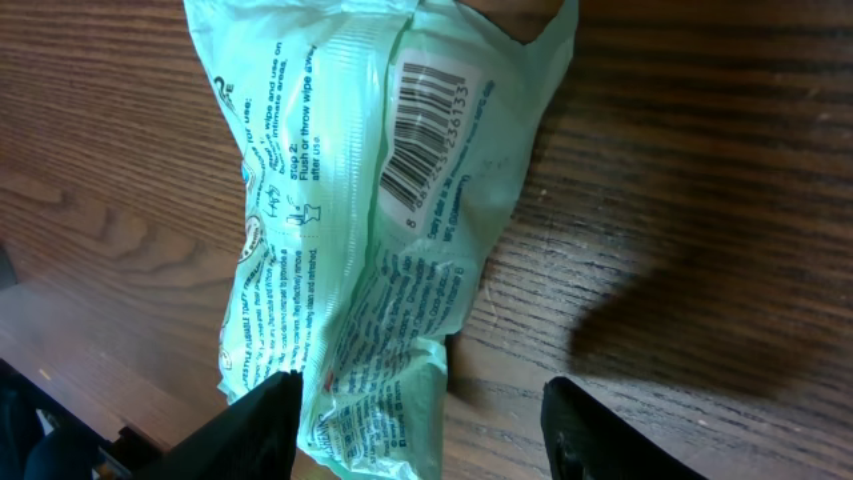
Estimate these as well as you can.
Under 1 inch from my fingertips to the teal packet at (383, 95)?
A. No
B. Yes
A
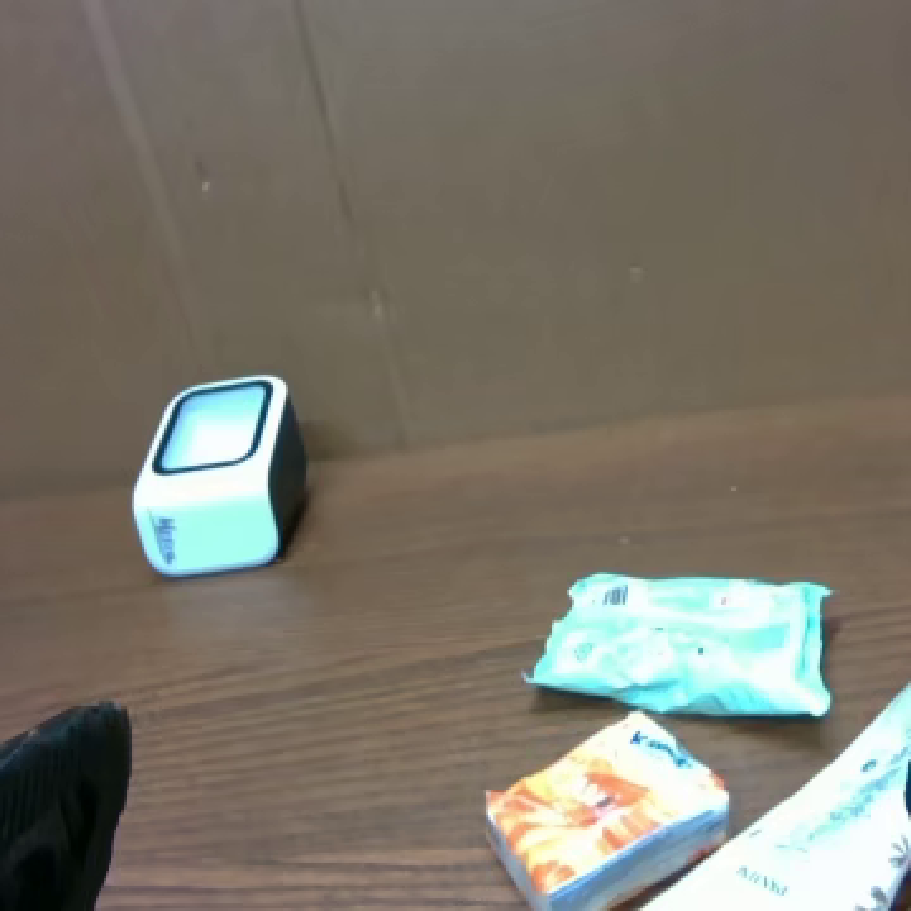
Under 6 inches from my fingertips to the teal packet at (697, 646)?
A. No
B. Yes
A
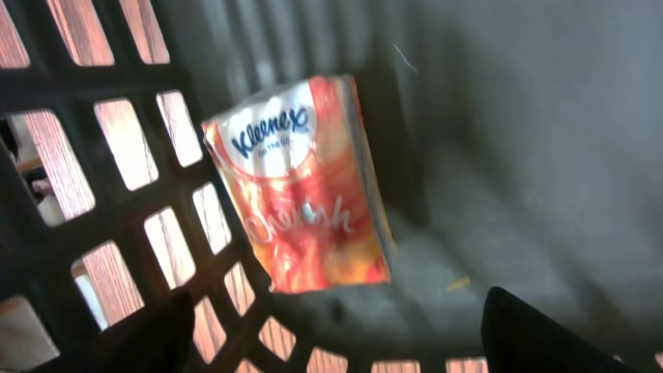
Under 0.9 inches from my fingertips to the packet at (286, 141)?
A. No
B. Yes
A
